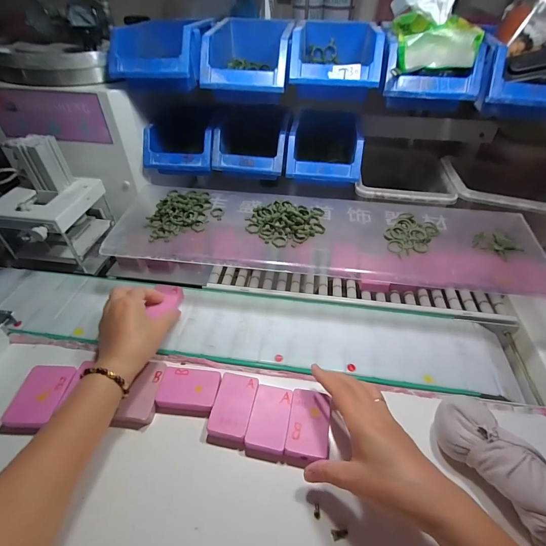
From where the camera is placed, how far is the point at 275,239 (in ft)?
1.462

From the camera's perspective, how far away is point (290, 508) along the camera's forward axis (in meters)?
0.356

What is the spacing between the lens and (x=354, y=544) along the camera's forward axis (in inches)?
11.46

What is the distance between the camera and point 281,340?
0.435 meters

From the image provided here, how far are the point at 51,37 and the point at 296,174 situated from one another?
46.5cm

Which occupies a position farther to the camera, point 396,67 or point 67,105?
point 67,105

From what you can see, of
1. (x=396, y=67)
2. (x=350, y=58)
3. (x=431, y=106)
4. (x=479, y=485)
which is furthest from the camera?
(x=431, y=106)

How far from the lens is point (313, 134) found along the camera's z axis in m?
0.600

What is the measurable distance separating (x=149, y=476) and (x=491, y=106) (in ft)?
2.120

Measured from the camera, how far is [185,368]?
0.398 metres

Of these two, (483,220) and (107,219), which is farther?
(107,219)

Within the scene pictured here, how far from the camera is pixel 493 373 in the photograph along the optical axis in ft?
1.324

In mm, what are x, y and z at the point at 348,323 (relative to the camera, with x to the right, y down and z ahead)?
(109, 73, 453)

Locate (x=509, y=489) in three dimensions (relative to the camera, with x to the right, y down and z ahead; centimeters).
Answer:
(21.6, 19.7, 28.6)

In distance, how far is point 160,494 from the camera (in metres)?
0.349

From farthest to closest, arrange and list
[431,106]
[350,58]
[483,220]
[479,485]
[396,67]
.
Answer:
[431,106] → [350,58] → [483,220] → [396,67] → [479,485]

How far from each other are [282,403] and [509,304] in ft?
1.345

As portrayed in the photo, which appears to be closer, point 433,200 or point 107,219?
point 433,200

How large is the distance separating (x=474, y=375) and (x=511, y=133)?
1.451ft

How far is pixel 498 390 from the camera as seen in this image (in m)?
0.388

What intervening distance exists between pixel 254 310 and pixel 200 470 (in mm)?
213

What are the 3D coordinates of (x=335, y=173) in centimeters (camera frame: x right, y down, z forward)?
(10.3, -16.4, 51.6)

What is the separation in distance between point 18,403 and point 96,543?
0.174m
